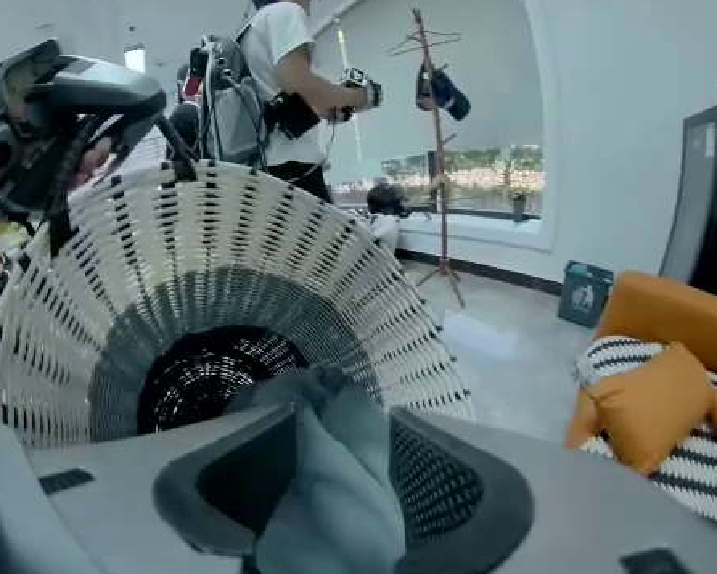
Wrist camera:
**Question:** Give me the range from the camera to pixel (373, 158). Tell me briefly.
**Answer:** Roughly 7.3 feet from the viewpoint.

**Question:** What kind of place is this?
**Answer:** An indoor room with a pale, shiny floor.

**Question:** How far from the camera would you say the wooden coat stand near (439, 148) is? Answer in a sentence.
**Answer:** That's 3.9 feet.

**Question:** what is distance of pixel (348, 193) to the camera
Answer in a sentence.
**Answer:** Pixel (348, 193) sits about 8.8 feet away.

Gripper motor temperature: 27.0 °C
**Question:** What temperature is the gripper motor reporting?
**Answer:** The gripper motor is reporting 27.0 °C.

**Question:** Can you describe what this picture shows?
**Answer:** A gripper holds grey cloth at the mouth of a woven basket, in a room with a person wearing a backpack, a coat stand and an orange seat.

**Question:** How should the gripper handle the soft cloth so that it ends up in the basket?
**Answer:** Lower it inside, then open the jaws.

